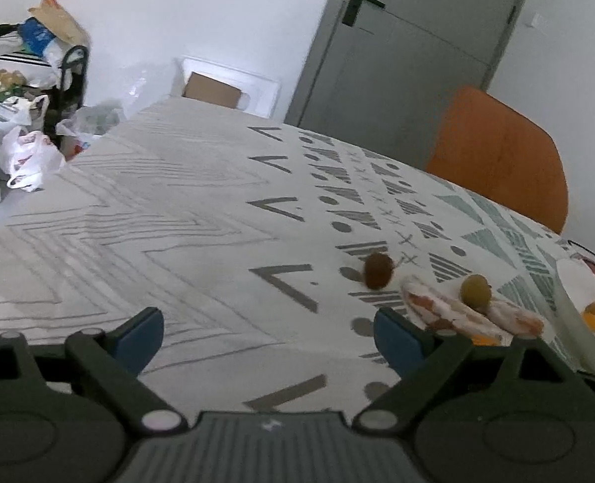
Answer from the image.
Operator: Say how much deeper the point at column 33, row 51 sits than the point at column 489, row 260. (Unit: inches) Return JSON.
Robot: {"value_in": 29.7}
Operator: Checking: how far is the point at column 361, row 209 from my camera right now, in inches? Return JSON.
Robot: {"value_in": 13.1}
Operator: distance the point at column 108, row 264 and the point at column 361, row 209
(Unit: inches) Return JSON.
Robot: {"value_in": 8.8}
